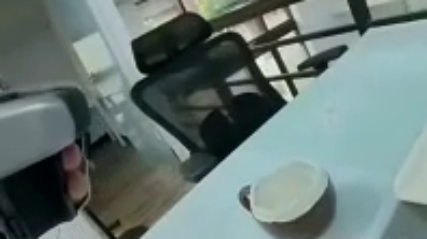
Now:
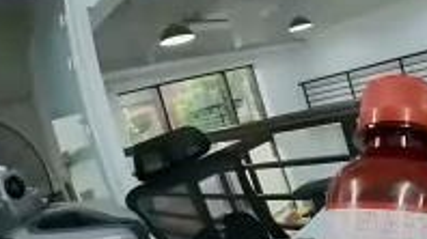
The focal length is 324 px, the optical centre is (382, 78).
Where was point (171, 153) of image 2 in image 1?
[175, 44]
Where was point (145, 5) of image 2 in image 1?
out of view
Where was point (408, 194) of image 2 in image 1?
moved
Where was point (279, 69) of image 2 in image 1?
out of view
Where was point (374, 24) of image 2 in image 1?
out of view
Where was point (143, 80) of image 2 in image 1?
out of view
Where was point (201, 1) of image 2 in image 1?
out of view
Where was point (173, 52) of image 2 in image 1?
out of view
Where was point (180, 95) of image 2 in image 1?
out of view
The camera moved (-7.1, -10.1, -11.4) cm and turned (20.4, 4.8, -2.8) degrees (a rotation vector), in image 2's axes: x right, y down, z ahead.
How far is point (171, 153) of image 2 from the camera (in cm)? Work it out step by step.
Match in image 1: (175, 44)
Lens distortion: too large to triangulate
Depth by eye ≈ 126.1 cm
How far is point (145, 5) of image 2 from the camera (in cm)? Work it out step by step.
Match in image 1: out of view, so can't triangulate
Depth by eye ≈ 457.6 cm
